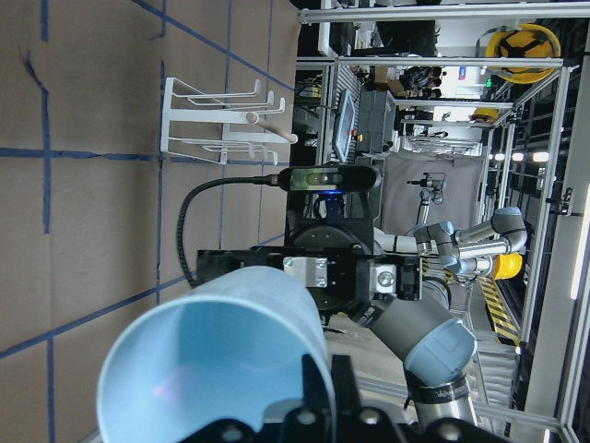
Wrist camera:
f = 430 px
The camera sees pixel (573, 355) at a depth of 1.308m.
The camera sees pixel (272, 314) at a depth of 0.153m.
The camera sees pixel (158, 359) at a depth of 0.182m.
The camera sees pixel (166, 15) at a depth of 0.726m.
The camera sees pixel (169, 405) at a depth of 0.184m.
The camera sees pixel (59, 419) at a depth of 0.603m.
